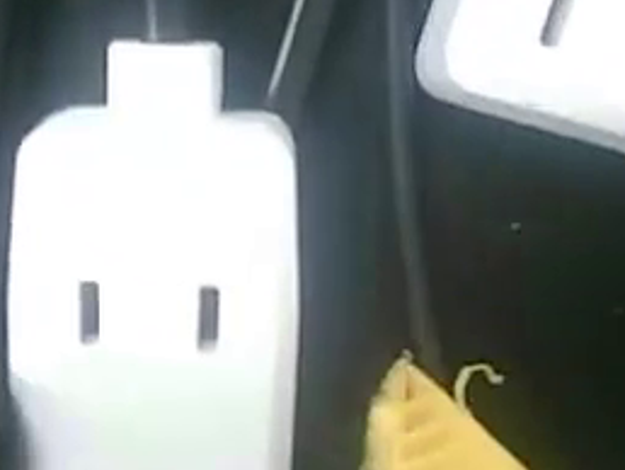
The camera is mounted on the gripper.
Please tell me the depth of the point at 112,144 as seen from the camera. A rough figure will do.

approximately 0.11 meters

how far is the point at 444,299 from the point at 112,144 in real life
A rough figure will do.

approximately 0.04 meters

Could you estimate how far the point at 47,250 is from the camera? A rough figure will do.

approximately 0.11 meters

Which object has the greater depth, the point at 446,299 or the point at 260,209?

the point at 446,299

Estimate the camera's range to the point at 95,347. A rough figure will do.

approximately 0.11 meters

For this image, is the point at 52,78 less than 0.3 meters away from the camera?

yes

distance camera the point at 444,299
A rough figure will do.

approximately 0.13 meters

